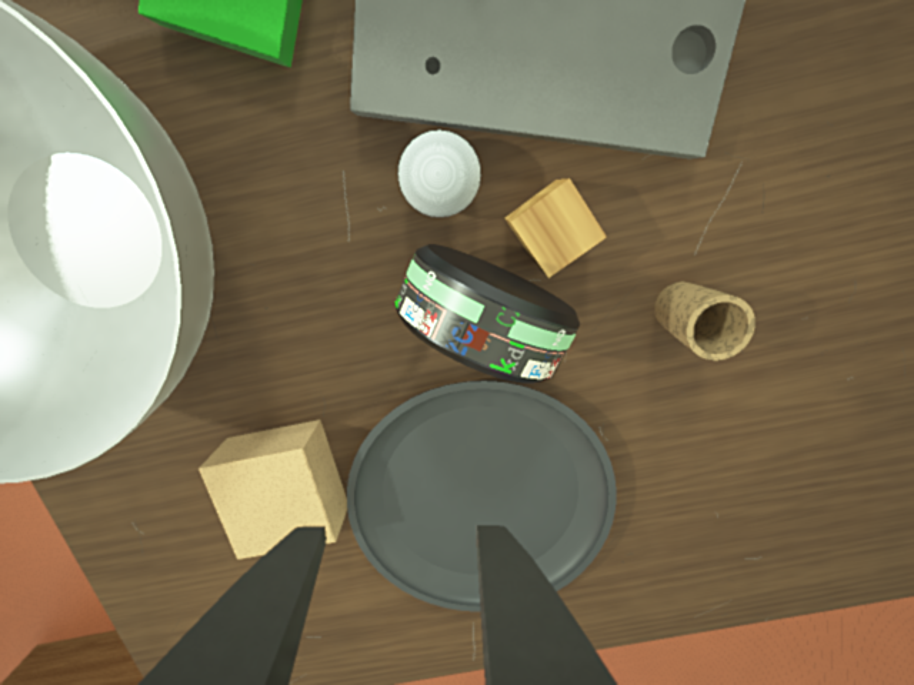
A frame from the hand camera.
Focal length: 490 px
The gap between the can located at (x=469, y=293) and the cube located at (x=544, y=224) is 8 millimetres.
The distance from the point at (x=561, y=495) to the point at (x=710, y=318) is 141 millimetres.
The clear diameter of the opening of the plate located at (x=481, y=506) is 159 millimetres.
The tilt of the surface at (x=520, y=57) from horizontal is 0°.
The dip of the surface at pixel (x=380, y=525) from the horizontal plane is 23°.
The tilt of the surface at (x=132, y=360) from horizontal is 41°.
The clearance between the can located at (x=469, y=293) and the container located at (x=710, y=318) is 52 millimetres.
